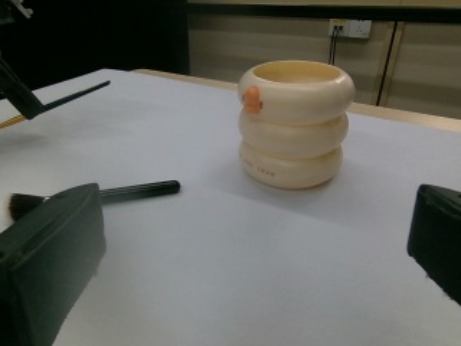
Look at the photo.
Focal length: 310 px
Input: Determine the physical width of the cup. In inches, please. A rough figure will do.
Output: 4 inches.
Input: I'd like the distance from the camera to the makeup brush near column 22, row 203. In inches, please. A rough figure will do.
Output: 10 inches.
